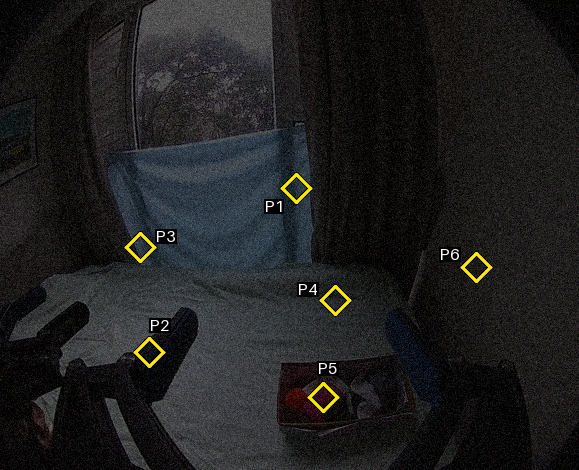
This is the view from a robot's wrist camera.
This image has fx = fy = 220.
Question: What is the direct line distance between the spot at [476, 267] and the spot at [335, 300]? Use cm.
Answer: Around 53.1 cm.

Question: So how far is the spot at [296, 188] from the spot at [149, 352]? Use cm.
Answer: Estimated: 103.6 cm.

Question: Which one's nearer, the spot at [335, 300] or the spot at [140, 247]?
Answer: The spot at [335, 300] is closer to the camera.

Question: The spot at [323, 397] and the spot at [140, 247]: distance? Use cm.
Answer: ~140.0 cm

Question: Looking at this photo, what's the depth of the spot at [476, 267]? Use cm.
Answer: It's roughly 53.8 cm from the lens.

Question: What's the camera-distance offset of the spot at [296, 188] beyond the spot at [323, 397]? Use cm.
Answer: That's about 62.9 cm.

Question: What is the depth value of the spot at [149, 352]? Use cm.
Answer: About 7.2 cm from the camera.

